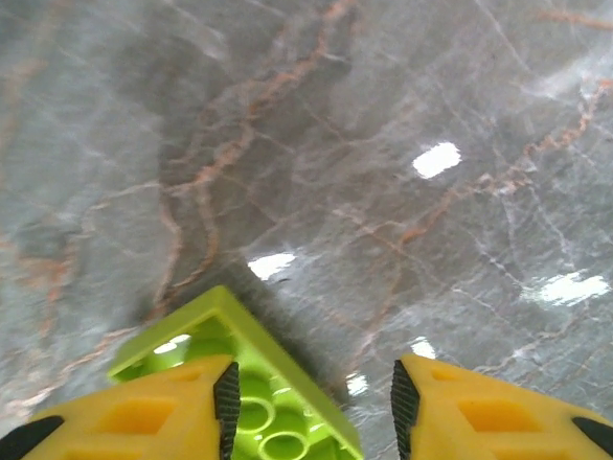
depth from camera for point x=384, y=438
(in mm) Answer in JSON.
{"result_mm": 129}
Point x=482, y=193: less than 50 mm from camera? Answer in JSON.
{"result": false}
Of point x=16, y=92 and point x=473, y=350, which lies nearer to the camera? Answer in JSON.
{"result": "point x=16, y=92"}
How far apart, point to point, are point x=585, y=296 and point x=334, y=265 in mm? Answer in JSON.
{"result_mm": 71}
